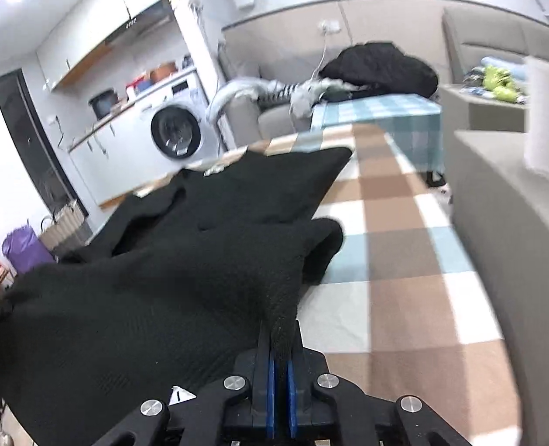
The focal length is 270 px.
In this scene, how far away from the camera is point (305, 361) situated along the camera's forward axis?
8.7 centimetres

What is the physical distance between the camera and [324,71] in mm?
1792

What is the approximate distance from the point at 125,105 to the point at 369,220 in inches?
121.13

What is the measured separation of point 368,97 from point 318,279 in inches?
68.50

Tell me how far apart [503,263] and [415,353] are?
193 mm

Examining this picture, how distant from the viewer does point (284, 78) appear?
262.4 cm

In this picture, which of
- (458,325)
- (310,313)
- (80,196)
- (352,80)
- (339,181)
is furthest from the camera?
(80,196)

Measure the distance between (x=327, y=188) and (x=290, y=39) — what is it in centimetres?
287.3

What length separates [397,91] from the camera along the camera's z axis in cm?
157.4

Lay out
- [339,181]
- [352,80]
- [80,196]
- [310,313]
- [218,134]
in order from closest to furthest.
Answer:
[310,313], [339,181], [352,80], [218,134], [80,196]

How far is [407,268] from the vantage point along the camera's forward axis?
0.223m

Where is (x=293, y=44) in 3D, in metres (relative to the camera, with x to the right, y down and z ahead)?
(0.198, -1.990, 2.471)

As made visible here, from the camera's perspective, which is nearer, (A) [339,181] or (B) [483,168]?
(B) [483,168]

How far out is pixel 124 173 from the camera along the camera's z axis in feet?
9.716

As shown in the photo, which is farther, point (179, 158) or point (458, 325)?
point (179, 158)

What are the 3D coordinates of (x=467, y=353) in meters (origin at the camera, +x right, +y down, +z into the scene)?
(0.137, 0.085, 0.135)

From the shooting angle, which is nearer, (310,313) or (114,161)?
(310,313)

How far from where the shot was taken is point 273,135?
2.022 m

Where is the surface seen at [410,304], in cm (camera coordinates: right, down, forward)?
(11.1, 6.2, 19.0)

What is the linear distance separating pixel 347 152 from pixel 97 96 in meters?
3.334

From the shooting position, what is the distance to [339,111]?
133.4 centimetres

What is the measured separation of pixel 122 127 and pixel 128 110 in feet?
0.734

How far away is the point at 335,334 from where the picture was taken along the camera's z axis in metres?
0.191
